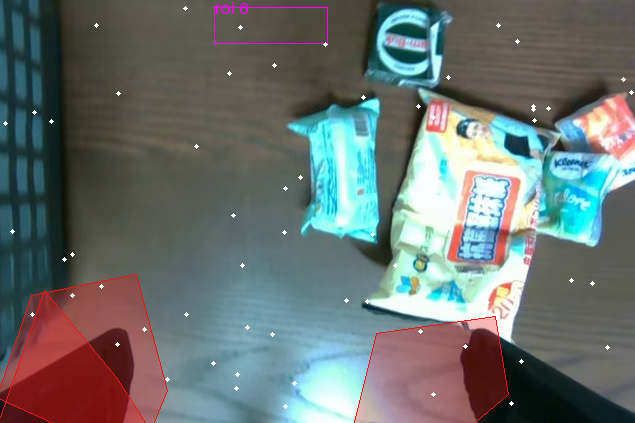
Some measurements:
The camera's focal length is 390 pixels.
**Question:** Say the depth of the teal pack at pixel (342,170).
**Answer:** About 32.5 cm

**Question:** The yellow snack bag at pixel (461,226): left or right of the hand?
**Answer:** Right

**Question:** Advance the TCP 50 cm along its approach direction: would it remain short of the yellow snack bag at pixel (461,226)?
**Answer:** Nope

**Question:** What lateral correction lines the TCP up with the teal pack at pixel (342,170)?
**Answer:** Right by 4.0 cm

